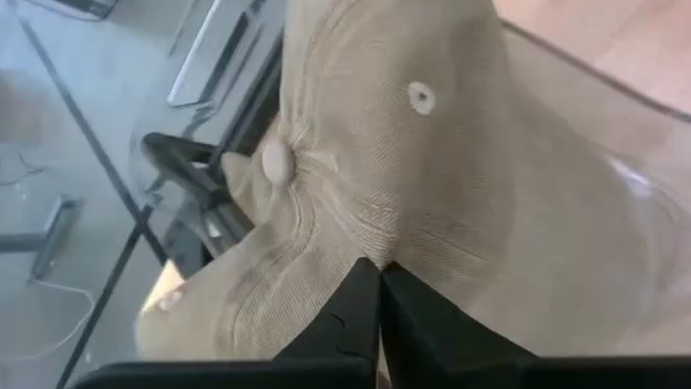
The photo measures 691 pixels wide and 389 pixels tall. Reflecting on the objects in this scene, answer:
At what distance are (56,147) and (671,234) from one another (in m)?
2.684

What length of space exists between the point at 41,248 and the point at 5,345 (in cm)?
81.5

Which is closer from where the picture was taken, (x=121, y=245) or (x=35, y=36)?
(x=121, y=245)

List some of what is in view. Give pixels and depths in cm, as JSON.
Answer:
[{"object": "tan hat", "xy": [393, 187], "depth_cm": 10.8}]

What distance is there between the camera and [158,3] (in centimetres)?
172.2

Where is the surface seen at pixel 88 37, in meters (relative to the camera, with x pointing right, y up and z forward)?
(-1.352, 0.824, 2.050)

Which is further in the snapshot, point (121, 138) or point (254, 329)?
point (121, 138)

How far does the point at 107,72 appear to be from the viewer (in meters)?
1.918

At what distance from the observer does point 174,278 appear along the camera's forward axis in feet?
1.081

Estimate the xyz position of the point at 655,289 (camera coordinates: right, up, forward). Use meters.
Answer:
(0.137, -0.042, 0.178)

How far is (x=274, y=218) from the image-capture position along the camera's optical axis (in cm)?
13.4

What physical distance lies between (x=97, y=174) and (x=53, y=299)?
2.581 ft

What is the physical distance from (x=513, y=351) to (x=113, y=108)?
85.97 inches

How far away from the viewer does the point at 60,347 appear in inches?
79.68

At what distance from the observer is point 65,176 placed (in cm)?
209.6

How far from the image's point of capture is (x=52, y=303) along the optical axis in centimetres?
209.9

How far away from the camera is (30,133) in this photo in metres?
2.374

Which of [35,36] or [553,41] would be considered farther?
[35,36]
